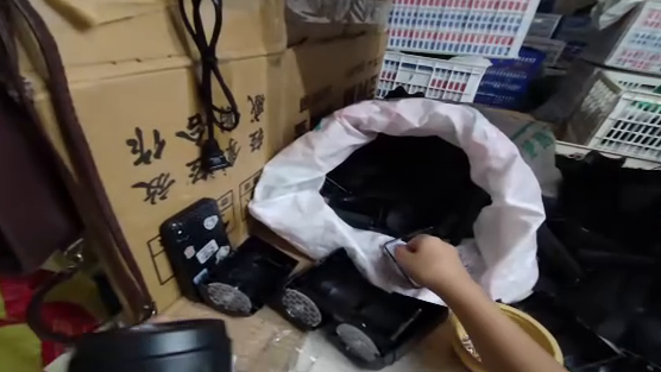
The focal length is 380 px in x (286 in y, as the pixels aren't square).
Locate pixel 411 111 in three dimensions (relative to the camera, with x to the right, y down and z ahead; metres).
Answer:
(0.097, -0.119, 0.448)

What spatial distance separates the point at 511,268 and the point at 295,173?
31.0cm

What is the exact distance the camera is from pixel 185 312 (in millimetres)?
420

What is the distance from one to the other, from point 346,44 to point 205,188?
1.604 ft

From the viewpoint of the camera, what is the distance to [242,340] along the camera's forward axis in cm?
39.6

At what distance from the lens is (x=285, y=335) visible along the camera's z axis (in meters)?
0.408

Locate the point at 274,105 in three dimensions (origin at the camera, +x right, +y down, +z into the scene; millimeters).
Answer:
(-72, -137, 472)

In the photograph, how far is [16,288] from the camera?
467mm

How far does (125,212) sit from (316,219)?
9.12 inches

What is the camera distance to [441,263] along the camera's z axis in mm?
394

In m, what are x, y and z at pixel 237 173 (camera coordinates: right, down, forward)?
(-0.114, -0.021, 0.457)

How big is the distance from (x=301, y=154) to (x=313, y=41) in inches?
9.54

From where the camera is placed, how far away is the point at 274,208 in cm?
49.0

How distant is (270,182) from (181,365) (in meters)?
0.351

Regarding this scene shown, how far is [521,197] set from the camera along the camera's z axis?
0.428 metres

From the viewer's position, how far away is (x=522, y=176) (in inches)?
16.88

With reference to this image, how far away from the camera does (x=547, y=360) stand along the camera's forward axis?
29.2cm
